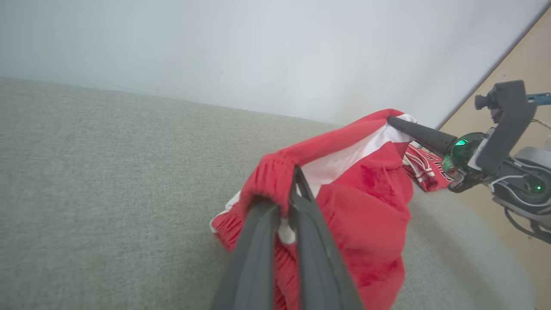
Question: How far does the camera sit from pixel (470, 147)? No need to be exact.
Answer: 21cm

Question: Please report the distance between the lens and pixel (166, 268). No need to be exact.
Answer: 13cm

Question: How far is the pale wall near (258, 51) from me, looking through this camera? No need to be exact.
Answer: 47cm

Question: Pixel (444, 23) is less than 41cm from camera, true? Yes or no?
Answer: No

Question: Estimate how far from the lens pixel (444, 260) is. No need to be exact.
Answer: 28cm

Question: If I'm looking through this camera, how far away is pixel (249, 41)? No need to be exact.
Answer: 45cm

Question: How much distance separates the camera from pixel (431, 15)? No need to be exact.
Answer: 61cm

